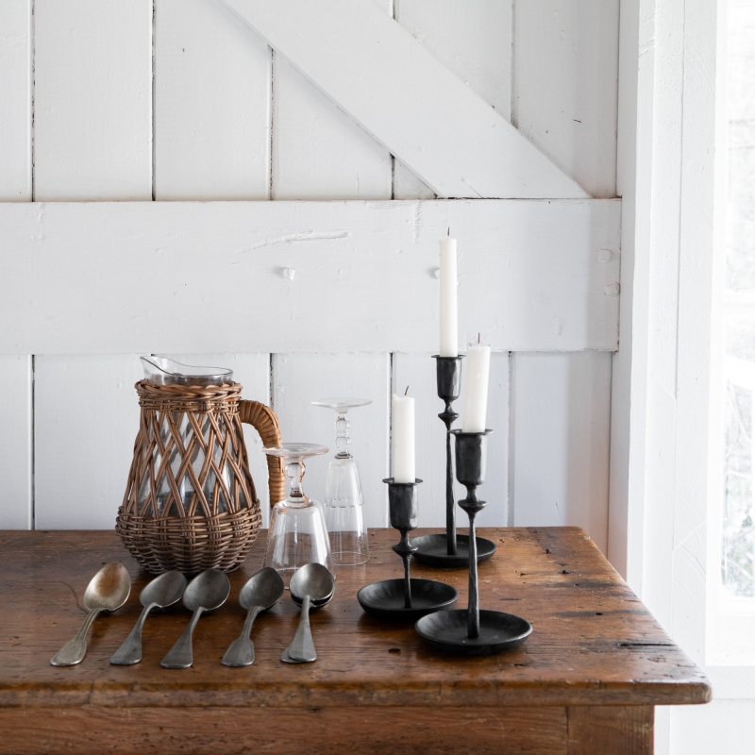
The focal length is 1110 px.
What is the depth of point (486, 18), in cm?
147.0
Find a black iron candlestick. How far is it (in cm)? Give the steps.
Pixel: (473, 619)
Edges: (469, 432), (475, 653)
Span in the image = √((475 − 469)² + (653 − 432)²) = 221 px
Actual span ≈ 20.6 cm
Depth = focal length × actual span / span in the image = 1110 × 20.6 / 221 = 103.5 cm
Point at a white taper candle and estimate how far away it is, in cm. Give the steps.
Pixel: (403, 439)
Edges: (403, 395), (404, 481)
Span in the image = √((404 − 403)² + (481 − 395)²) = 86 px
Actual span ≈ 8.3 cm
Depth = focal length × actual span / span in the image = 1110 × 8.3 / 86 = 107.1 cm
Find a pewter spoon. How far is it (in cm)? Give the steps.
Pixel: (96, 602)
Edges: (62, 665), (122, 563)
Span in the image = √((122 − 62)² + (665 − 563)²) = 118 px
Actual span ≈ 12.1 cm
Depth = focal length × actual span / span in the image = 1110 × 12.1 / 118 = 113.8 cm
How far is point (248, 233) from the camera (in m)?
1.46
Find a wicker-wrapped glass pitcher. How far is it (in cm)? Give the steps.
Pixel: (194, 470)
Edges: (189, 574), (200, 368)
Span in the image = √((200 − 189)² + (574 − 368)²) = 206 px
Actual span ≈ 22.6 cm
Depth = focal length × actual span / span in the image = 1110 × 22.6 / 206 = 121.8 cm
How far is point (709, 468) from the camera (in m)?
1.47
